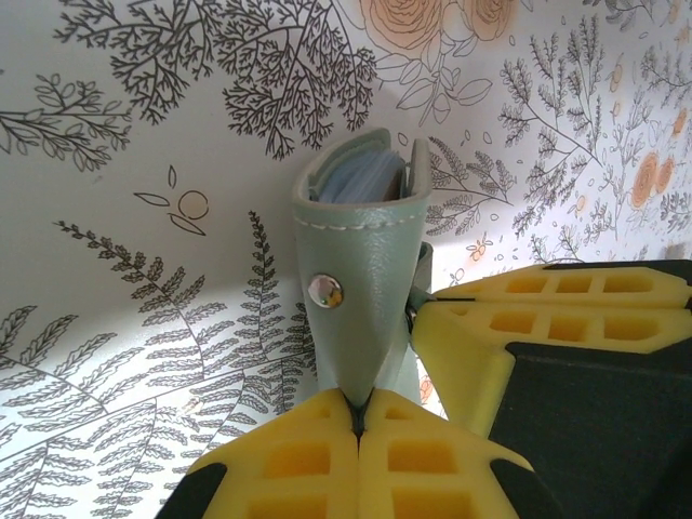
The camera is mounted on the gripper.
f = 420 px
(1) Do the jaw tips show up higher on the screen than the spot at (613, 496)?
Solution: Yes.
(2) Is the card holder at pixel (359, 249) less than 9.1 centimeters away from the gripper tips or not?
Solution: Yes.
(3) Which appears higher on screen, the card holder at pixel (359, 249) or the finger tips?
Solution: The card holder at pixel (359, 249).
